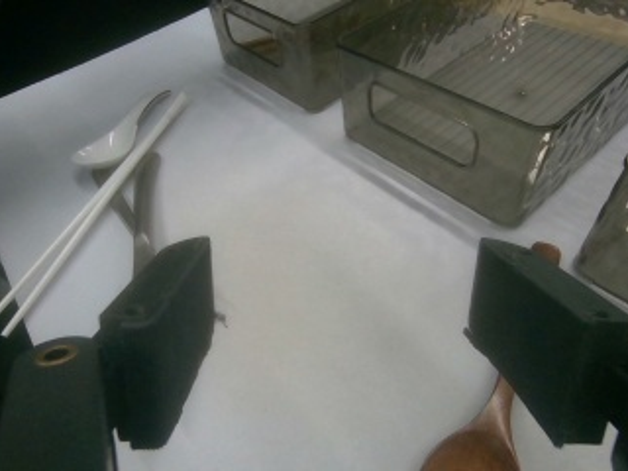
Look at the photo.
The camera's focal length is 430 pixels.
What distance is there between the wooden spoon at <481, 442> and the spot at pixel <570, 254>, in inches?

5.1 inches

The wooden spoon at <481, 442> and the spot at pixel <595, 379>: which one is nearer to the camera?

The spot at pixel <595, 379>

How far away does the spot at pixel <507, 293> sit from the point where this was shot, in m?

0.088 meters

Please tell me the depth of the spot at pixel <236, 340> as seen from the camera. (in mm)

239 millimeters

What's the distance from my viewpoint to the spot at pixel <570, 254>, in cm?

24.9 centimeters

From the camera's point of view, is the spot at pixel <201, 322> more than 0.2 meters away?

No

